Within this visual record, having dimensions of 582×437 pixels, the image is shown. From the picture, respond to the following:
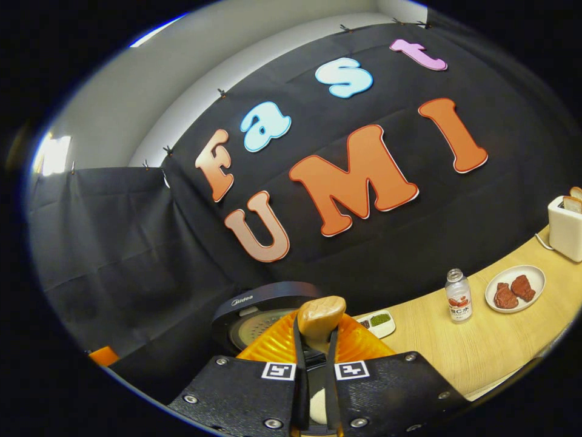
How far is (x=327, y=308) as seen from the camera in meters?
0.105

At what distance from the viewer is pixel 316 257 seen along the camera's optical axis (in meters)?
0.710

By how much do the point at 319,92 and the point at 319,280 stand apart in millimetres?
827

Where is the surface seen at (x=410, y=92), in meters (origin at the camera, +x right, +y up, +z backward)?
(0.382, 0.493, -0.418)

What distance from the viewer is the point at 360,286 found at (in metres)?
0.646

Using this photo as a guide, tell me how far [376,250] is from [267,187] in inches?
19.28

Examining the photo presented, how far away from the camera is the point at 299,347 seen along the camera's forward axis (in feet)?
0.274

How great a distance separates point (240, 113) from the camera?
0.753m

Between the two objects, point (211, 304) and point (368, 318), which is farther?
point (211, 304)

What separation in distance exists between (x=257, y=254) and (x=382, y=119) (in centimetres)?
79.9

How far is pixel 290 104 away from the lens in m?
0.628

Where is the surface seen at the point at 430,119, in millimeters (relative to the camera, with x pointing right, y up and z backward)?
(430, 367, -414)

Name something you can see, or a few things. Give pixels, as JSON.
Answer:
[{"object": "tabletop", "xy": [481, 346]}]

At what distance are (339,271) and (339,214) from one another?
0.804ft

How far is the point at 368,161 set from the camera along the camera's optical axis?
0.547 metres

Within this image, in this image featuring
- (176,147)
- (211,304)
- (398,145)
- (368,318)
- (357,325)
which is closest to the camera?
(357,325)

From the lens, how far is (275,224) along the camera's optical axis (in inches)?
30.20

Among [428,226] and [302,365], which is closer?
[302,365]
